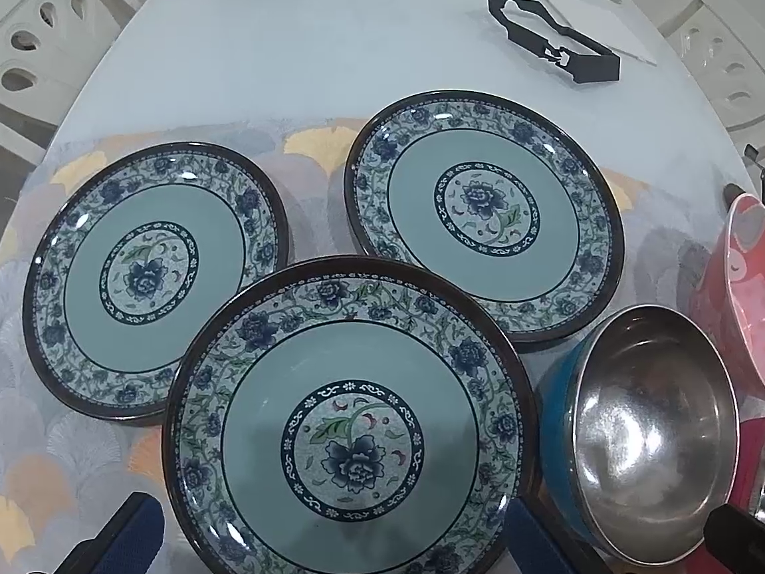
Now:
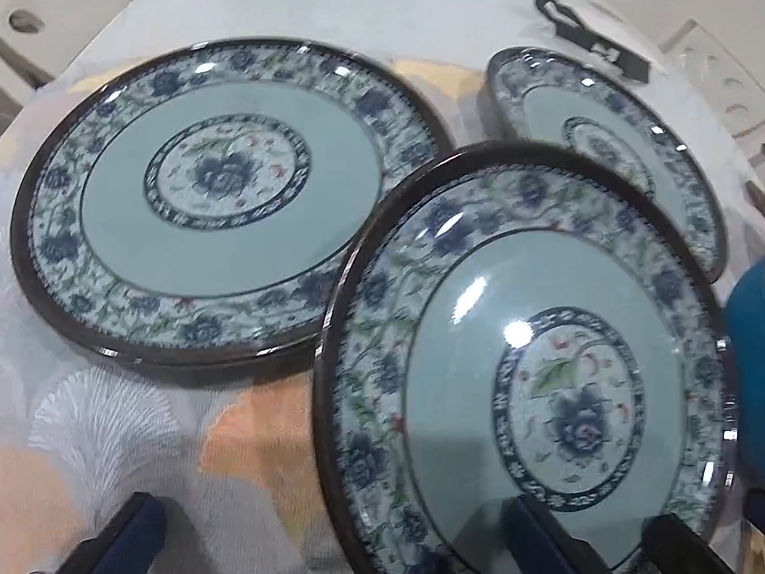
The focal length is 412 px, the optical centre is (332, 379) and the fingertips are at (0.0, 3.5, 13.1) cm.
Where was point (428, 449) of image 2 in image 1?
[236, 470]
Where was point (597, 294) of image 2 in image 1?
[385, 368]
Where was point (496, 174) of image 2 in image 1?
[296, 288]
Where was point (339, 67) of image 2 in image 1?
[227, 168]
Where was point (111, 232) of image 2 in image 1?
[82, 323]
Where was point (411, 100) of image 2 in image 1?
[271, 200]
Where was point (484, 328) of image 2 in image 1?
[280, 397]
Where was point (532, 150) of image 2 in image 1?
[329, 264]
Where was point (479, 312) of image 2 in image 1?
[278, 386]
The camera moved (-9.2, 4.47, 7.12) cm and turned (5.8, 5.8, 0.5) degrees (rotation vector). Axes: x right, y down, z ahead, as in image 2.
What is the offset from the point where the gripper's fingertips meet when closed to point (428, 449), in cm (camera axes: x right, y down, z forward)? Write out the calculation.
In image 1: (236, 470)
Lens distortion: small
Without the rotation = (236, 470) rotated by (-5.8, -5.8, -0.5) degrees = (188, 519)
Shift in x = 188 − 428 = -240 px
Pixels from centre = 188 − 332 = -144 px
Depth = (focal length × move right − pixels from centre × move ahead) / shift = (412 × (-9.2) − (-144) × 7.12) / (-240) = (-3790.4 − (-1025.28)) / (-240) = -2765.12 / (-240) = 11.5 cm
Right of the camera = (x − centre x) × depth / focal length = (428 − 332) × 11.5 / 412 = 2.7 cm
Down from the camera = (y − centre y) × depth / focal length = (449 − 379) × 11.5 / 412 = 2.0 cm
From the fingertips = (right, down, depth) − fingertips = (2.7, 2.0, 11.5) − (0.0, 3.5, 13.1) = (2.7, -1.5, -1.6) cm
Between the fingers? no
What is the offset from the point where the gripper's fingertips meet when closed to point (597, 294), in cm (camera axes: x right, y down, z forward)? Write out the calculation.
In image 1: (385, 368)
Lens distortion: too large to triangulate
Depth by eye ≈ 13.0 cm
Right of the camera ≈ 10.0 cm
Down from the camera ≈ -3.2 cm
From the fingertips = (right, down, depth) − fingertips = (10.0, -3.2, 13.0) − (0.0, 3.5, 13.1) = (10.0, -6.7, -0.1) cm
Between the fingers? no
